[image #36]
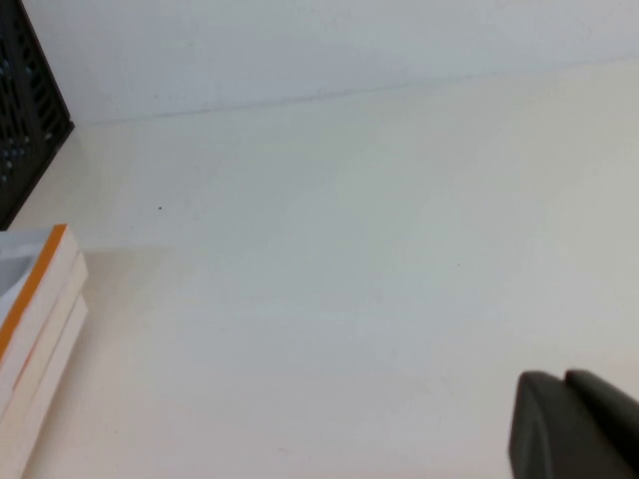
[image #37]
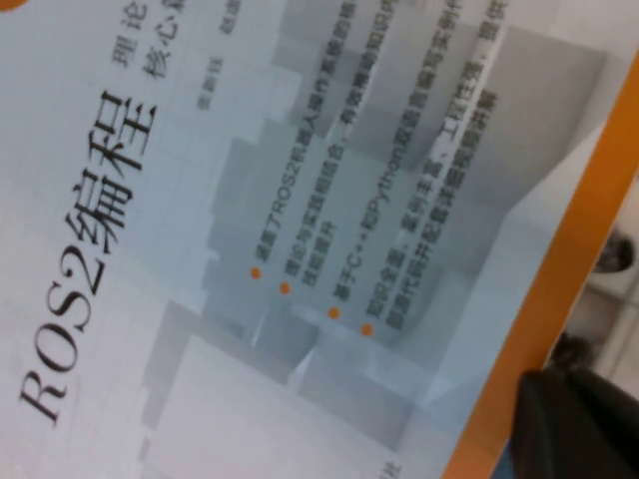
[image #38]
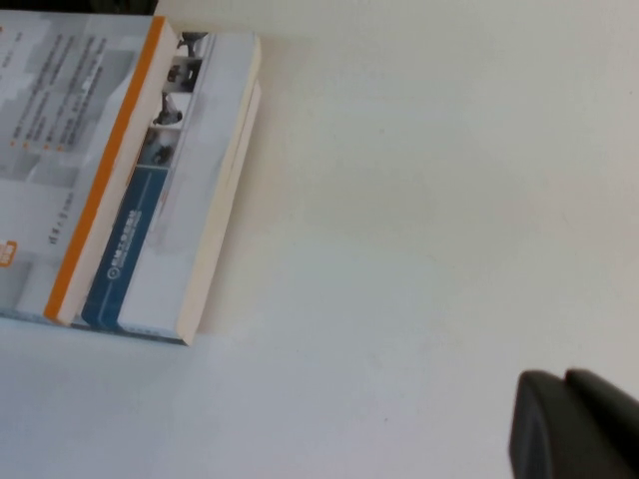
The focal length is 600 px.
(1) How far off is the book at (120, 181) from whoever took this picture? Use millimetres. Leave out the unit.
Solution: 345
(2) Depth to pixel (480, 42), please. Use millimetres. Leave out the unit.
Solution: 412
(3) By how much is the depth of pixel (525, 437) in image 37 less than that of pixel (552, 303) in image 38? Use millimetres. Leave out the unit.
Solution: 225
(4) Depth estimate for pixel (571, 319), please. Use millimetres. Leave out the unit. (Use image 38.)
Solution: 331
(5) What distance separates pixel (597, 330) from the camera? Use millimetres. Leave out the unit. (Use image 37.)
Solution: 138
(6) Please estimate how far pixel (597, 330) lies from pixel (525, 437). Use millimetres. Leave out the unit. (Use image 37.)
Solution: 40
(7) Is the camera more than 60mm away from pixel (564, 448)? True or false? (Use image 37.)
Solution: true
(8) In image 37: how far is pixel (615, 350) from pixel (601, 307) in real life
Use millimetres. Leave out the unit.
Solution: 10
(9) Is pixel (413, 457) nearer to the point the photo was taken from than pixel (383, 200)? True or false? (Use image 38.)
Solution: true
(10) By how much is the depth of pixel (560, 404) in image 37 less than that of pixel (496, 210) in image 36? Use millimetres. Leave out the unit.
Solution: 325
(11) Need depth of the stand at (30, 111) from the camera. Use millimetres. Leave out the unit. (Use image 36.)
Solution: 542
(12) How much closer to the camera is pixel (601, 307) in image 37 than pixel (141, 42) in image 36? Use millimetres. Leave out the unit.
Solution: 424
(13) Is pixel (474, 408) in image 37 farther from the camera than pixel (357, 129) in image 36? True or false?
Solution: false
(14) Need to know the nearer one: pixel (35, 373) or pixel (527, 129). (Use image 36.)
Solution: pixel (35, 373)
